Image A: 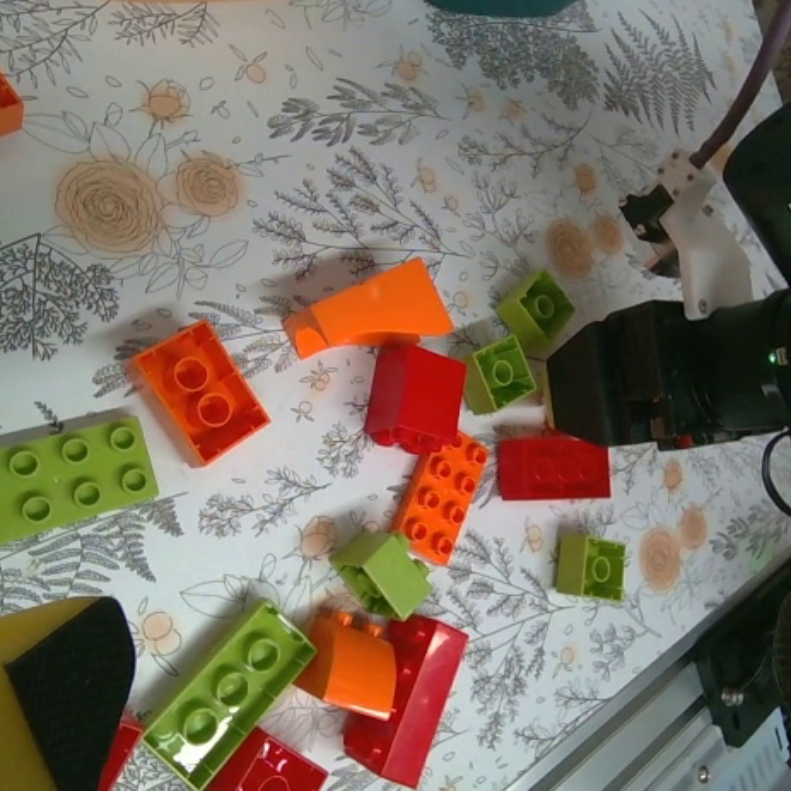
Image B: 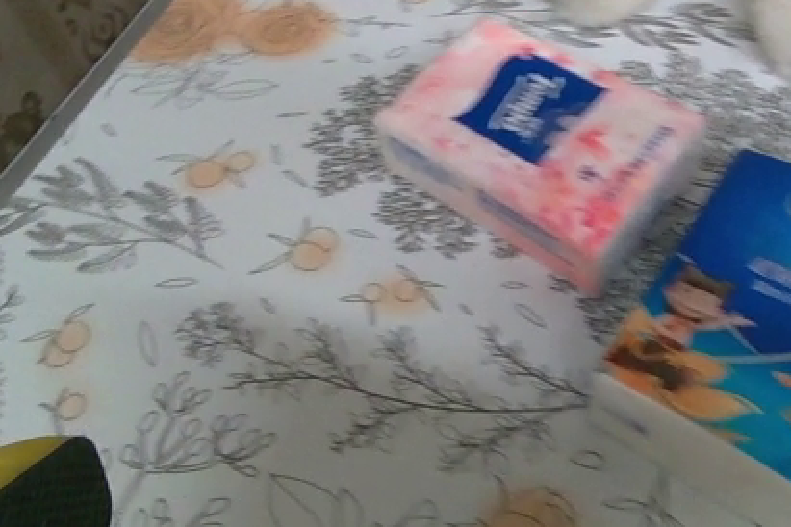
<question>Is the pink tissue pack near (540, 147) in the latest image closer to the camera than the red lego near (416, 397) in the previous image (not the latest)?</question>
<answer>Yep</answer>
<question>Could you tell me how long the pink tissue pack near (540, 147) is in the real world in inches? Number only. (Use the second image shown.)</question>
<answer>2.9</answer>
